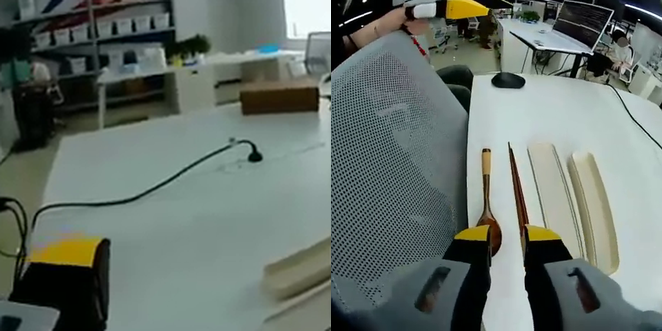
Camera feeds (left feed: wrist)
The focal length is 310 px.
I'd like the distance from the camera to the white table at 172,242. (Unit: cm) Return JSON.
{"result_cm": 51.3}
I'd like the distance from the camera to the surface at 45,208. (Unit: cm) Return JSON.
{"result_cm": 67.5}
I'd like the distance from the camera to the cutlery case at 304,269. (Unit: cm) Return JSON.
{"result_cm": 36.9}
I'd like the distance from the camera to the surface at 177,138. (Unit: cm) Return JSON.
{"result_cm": 100.5}
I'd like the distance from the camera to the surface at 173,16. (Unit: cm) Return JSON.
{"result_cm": 551.9}
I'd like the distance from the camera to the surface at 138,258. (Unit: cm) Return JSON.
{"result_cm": 48.8}
